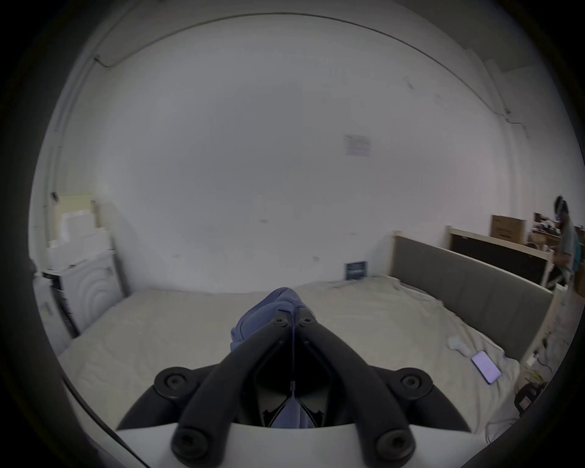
How far is the spot at pixel (396, 298) from me, looking through this camera? Give it in centimeters. -> 81.3 centimeters.
Along the viewing direction, how far away is the spot at pixel (330, 200)? Give it in centimeters. -> Somewhere near 110.5 centimeters.
In three-dimensional space, how far apart are the spot at pixel (217, 146) and the spot at pixel (220, 191)? Give it in centimeters. -> 30.6 centimeters
